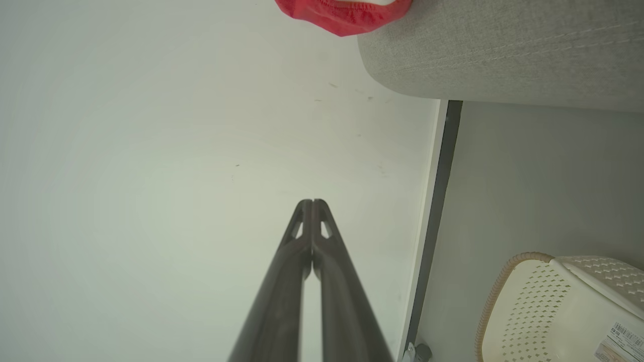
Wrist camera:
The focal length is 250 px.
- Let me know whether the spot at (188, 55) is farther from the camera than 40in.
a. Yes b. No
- b
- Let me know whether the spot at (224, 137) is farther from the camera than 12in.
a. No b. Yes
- b
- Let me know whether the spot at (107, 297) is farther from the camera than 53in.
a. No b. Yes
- a
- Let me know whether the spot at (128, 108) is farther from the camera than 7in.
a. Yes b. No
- a
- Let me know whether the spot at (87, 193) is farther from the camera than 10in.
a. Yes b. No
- a
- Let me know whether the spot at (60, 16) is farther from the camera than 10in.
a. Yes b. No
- a
